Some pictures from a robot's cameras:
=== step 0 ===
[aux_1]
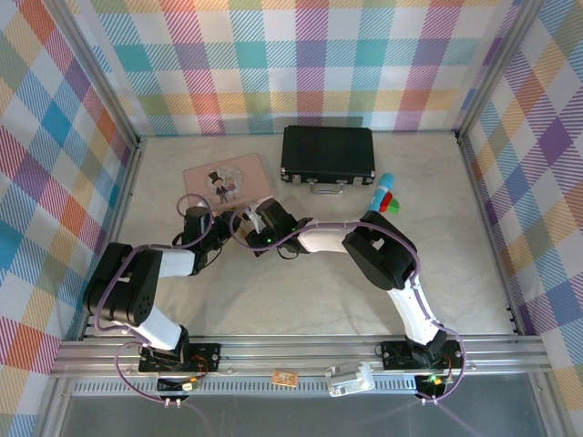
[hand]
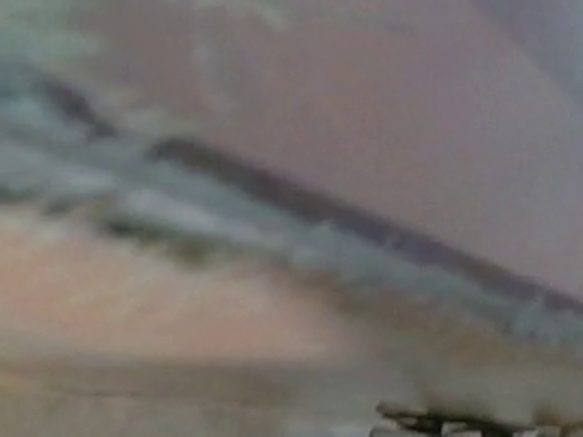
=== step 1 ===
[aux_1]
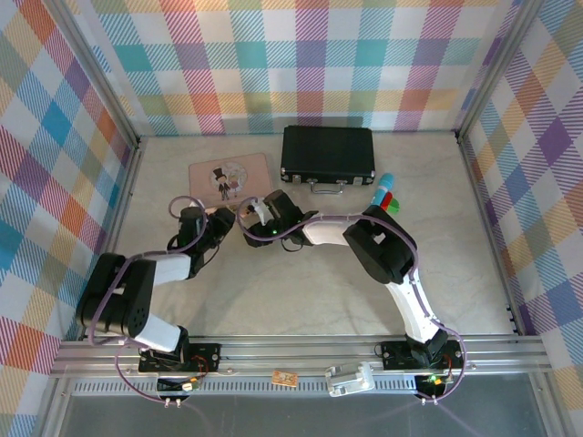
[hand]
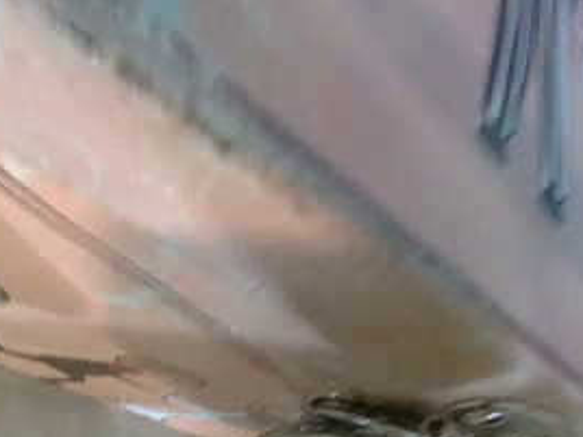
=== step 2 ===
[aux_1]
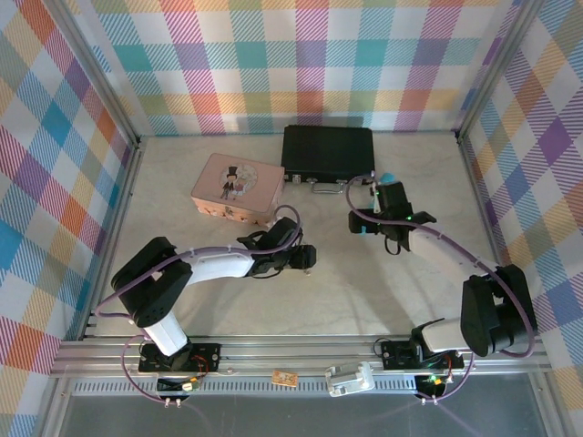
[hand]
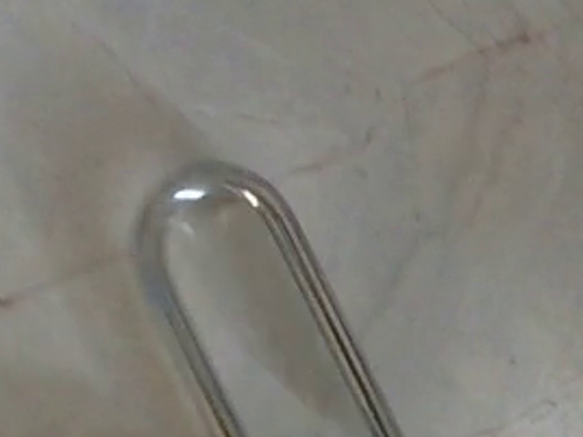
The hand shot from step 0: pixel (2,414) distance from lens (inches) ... 4.4
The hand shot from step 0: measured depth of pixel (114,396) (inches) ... 4.9
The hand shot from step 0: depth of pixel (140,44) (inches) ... 1.5
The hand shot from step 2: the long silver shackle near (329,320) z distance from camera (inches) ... 5.1
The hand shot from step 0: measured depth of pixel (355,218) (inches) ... 1.7
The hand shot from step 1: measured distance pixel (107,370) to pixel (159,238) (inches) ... 2.1
